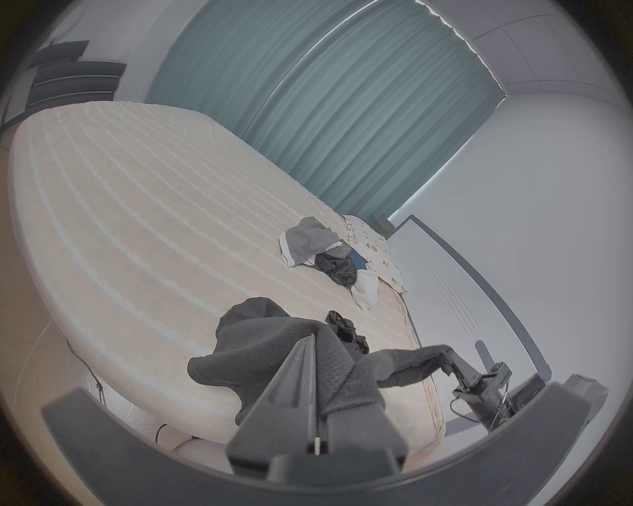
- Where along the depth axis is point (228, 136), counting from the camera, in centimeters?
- 103.3cm
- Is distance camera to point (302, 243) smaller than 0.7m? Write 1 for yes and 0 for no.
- 1
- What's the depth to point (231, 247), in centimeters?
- 40.0cm
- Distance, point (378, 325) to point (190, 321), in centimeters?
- 61.7cm
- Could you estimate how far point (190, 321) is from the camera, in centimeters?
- 22.8cm
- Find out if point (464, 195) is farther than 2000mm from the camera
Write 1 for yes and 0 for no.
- 0
